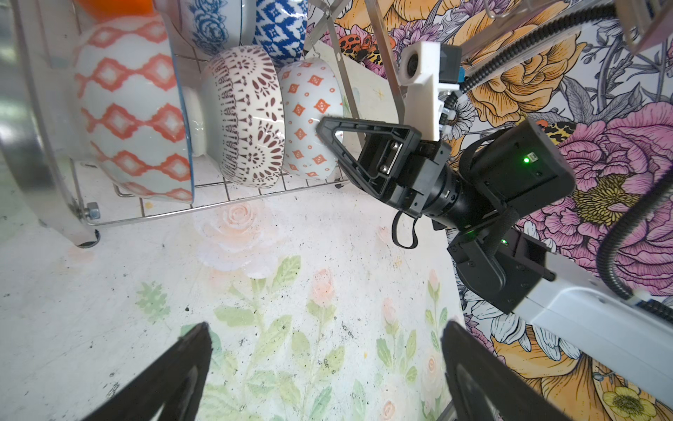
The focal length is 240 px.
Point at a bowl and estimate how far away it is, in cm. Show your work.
Position in the image: (129, 98)
Edges: (84, 126), (182, 104)
Size in pixels = √((182 - 84)² + (126 - 104)²) = 100 px
Real size ≈ 5.0 cm
Depth = focal length · real size / size in pixels = 240 · 5.0 / 100 = 12.0 cm
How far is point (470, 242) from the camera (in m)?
0.23
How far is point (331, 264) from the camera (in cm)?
36.2
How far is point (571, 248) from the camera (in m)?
0.53
